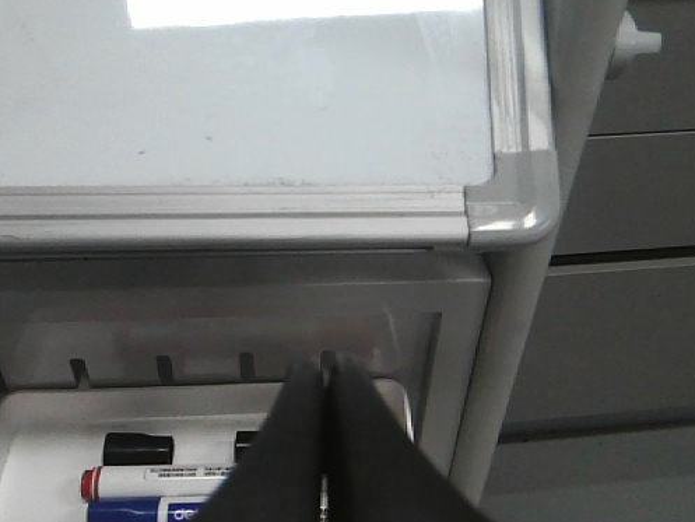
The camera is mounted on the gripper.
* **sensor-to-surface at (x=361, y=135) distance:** 227 millimetres
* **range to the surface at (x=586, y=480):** 1167 millimetres
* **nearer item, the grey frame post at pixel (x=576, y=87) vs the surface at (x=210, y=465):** The grey frame post at pixel (x=576, y=87)
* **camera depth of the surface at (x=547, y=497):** 1147 millimetres
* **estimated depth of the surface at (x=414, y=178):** 226 millimetres
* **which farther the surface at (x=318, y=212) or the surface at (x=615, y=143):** The surface at (x=615, y=143)
